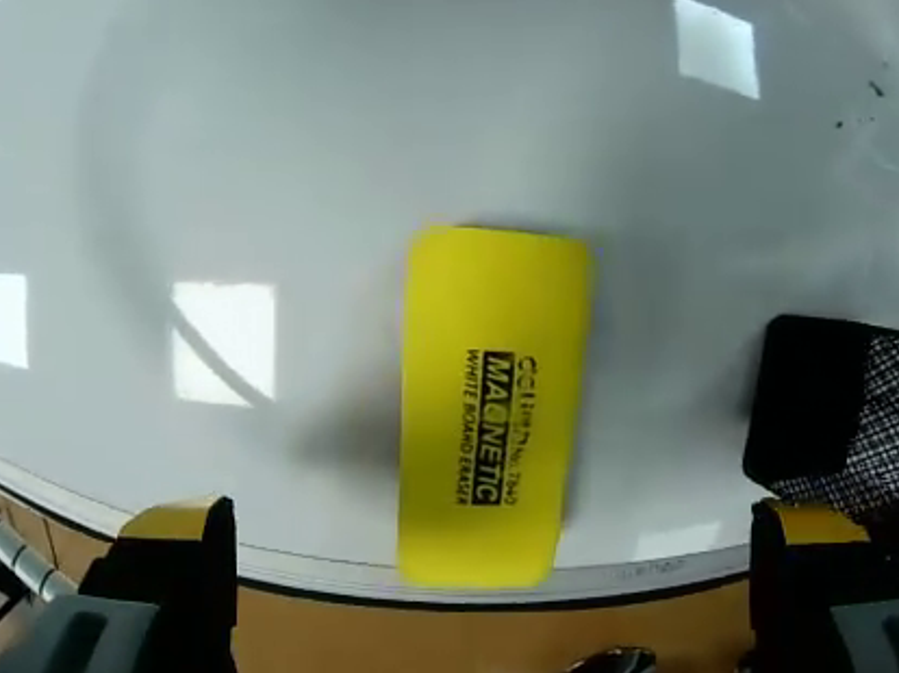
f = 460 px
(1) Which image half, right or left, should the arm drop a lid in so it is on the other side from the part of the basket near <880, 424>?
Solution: left
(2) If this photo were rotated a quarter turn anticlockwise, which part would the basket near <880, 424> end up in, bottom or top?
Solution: top
